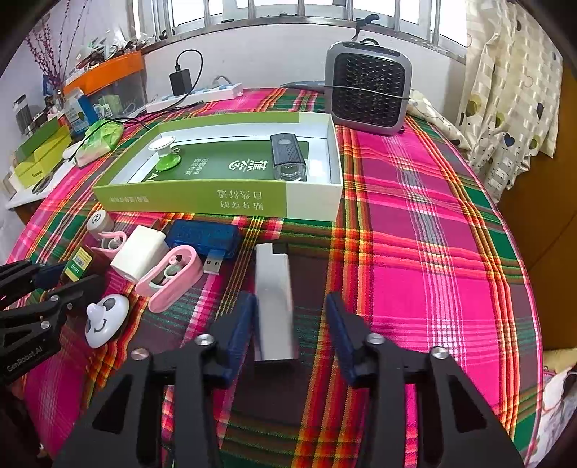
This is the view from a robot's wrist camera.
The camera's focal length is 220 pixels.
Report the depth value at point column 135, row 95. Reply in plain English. From where the picture was taken, point column 135, row 95 is about 0.482m away.
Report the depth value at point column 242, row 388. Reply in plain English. From where the picture was taken, point column 242, row 388 is about 0.095m away.
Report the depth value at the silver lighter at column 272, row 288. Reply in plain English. From where the picture was taken, the silver lighter at column 272, row 288 is about 0.122m away.
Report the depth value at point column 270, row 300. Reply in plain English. From where the picture was taken, point column 270, row 300 is about 0.117m away.
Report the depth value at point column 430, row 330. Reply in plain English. From where the picture was taken, point column 430, row 330 is about 0.109m away.
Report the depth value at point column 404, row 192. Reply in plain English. From where the picture was taken, point column 404, row 192 is about 0.187m away.
